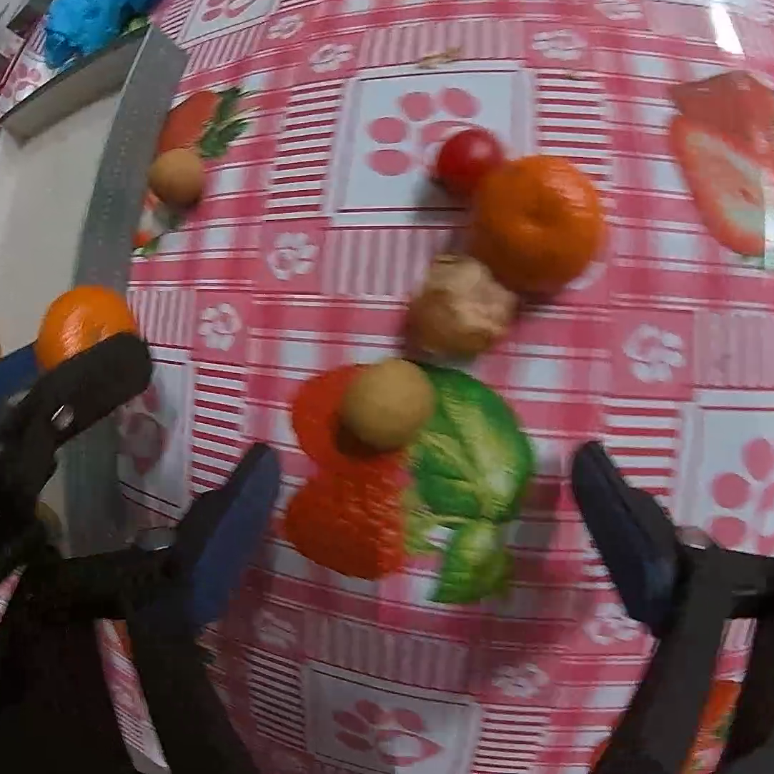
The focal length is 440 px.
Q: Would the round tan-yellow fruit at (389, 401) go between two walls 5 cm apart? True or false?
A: true
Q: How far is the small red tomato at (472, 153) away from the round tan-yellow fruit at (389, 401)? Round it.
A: Estimated: 9 cm.
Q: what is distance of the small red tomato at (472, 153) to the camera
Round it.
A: Somewhere near 14 cm.
